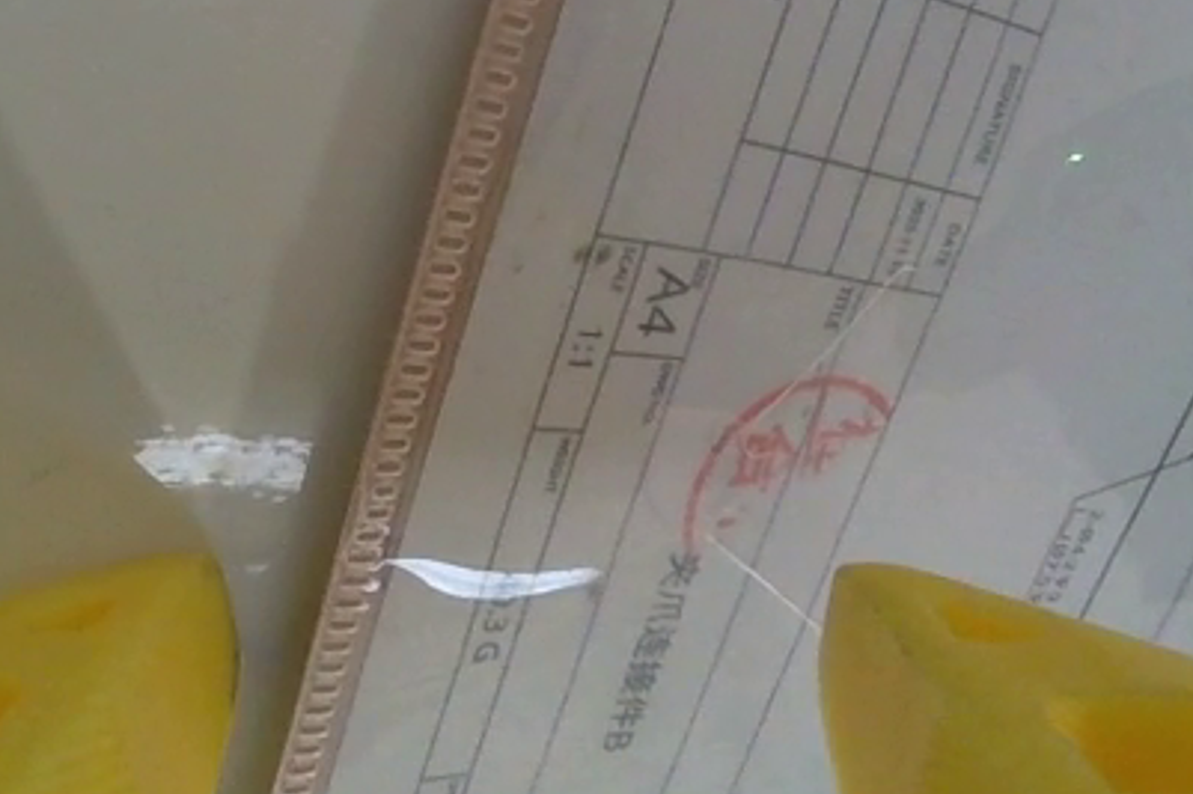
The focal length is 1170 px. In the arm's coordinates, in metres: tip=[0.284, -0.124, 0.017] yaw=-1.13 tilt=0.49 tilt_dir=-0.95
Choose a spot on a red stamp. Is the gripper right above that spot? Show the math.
Red stamp: pixel (792, 450)
Where the gripper would land: (490, 567)
Error right in the image ~ 0.032 m
Error up in the image ~ 0.004 m
Image right, in the arm's axes = (cos(yaw), sin(yaw)) = (cos(-1.13), sin(-1.13)) = (0.427, -0.904)
Image up, in the arm's axes = (-sin(yaw), cos(yaw)) = (0.904, 0.427)
Move = error right * image right + error up * image up = 0.032 * (0.427, -0.904) + 0.004 * (0.904, 0.427) = (0.017, -0.027) m
Goal = tip + move = (0.284, -0.124) + (0.017, -0.027) = (0.301, -0.151) m
Length of the move = sqrt(0.017**2 + (-0.027)**2) = 0.032 m
Lined up (within 0.02 m)? 0.032 >= 0.02, so no
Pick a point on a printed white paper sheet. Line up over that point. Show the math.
Printed white paper sheet: pixel (968, 141)
Where the gripper would land: (490, 567)
Error right in the image ~ 0.048 m
Error up in the image ~ 0.033 m
Image right, in the arm's axes = (cos(yaw), sin(yaw)) = (cos(-1.13), sin(-1.13)) = (0.427, -0.904)
Image up, in the arm's axes = (-sin(yaw), cos(yaw)) = (0.904, 0.427)
Move = error right * image right + error up * image up = 0.048 * (0.427, -0.904) + 0.033 * (0.904, 0.427) = (0.050, -0.029) m
Goal = tip + move = (0.284, -0.124) + (0.050, -0.029) = (0.334, -0.153) m
Length of the move = sqrt(0.050**2 + (-0.029)**2) = 0.058 m
Lined up before moving (within 0.02 m)? 0.058 >= 0.02, so no
